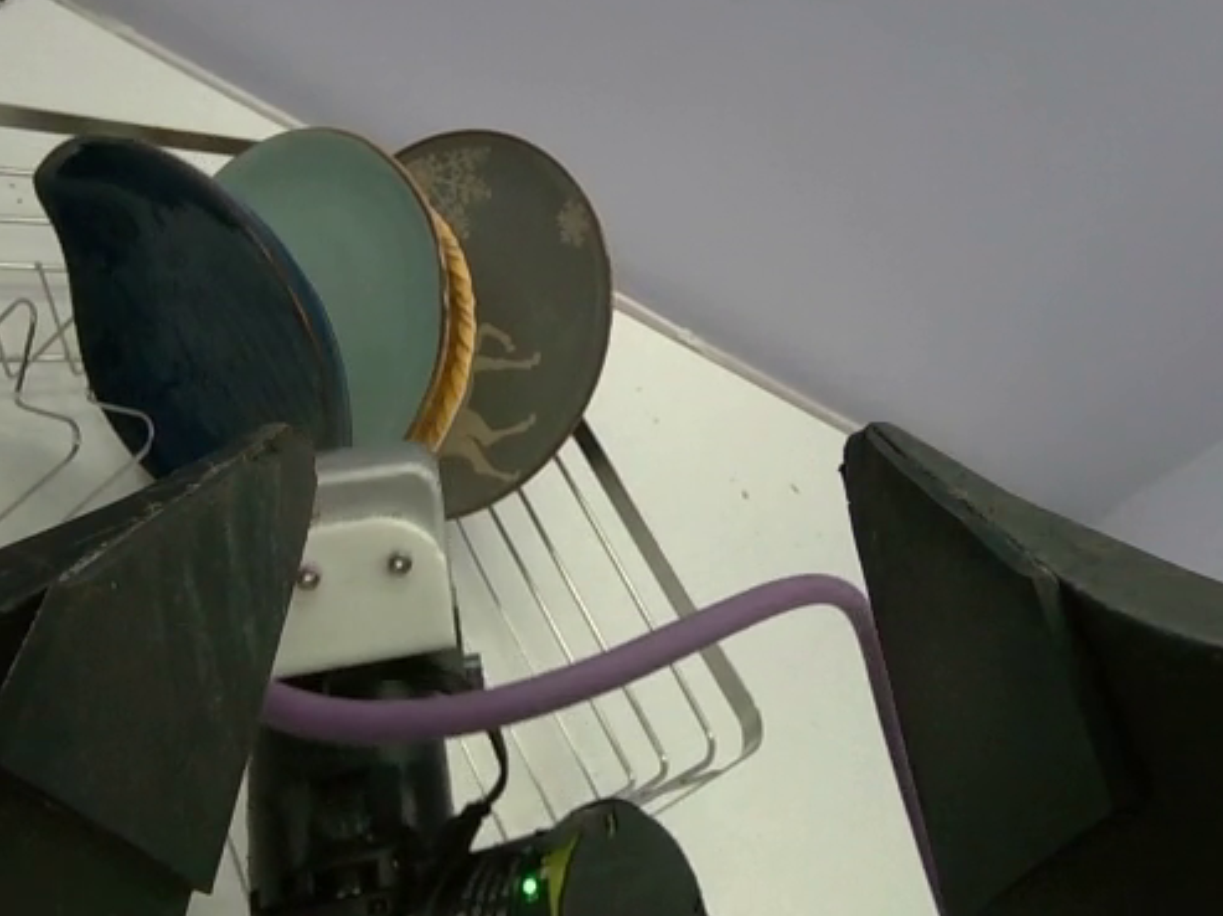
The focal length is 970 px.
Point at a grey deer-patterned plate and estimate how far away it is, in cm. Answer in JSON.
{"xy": [519, 212], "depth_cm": 52.2}
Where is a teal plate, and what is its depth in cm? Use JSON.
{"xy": [338, 199], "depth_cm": 46.3}
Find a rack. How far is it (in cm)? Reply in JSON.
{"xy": [564, 572], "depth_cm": 61.1}
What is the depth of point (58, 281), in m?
0.535
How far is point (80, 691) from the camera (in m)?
0.084
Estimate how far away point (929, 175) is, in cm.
83.3
